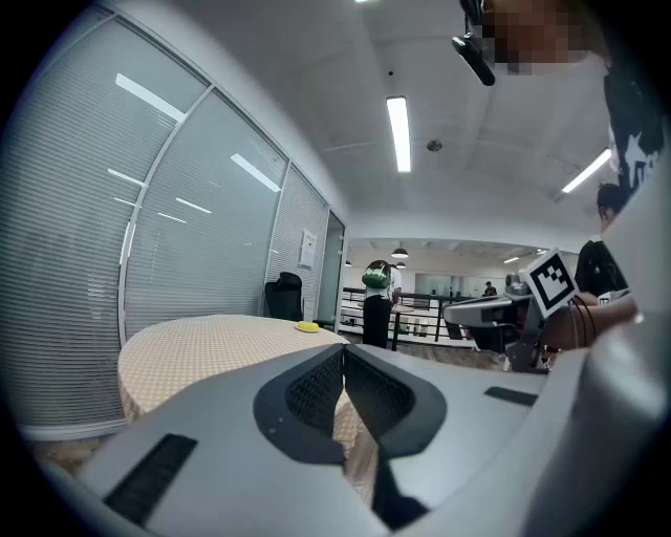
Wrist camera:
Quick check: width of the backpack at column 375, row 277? I'd say 34.1cm.
